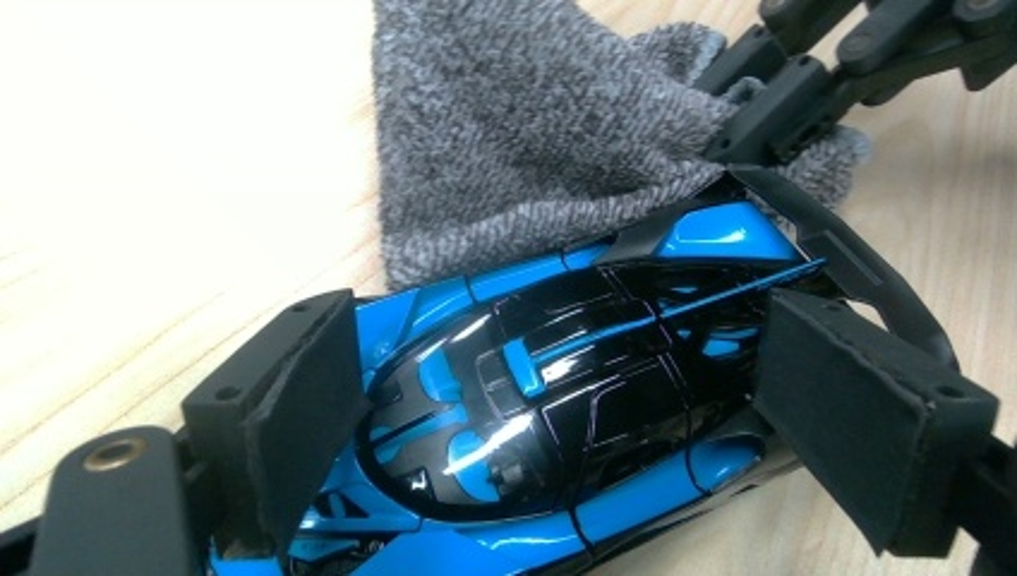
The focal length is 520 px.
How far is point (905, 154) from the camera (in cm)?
19.8
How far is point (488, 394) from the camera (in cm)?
9.6
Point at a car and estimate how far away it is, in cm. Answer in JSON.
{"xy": [562, 430], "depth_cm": 9.1}
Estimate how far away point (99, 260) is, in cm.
14.4
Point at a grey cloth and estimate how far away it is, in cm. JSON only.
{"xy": [548, 126], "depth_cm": 13.2}
